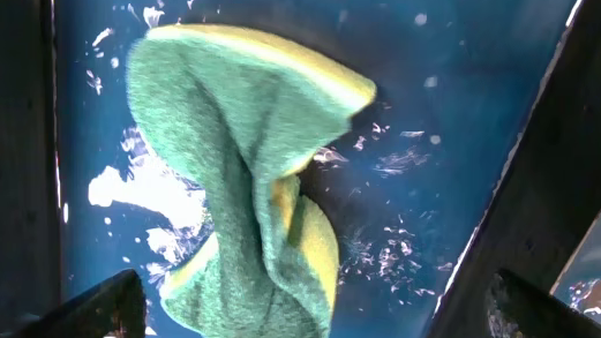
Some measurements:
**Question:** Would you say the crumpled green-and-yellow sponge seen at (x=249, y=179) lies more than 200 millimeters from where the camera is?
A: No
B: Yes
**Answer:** A: No

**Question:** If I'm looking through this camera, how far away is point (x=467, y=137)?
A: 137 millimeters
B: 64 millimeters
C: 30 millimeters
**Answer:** A: 137 millimeters

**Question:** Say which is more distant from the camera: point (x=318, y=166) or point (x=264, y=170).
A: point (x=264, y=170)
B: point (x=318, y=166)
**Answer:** B: point (x=318, y=166)

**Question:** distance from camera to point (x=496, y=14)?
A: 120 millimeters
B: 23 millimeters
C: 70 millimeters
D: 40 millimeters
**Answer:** A: 120 millimeters

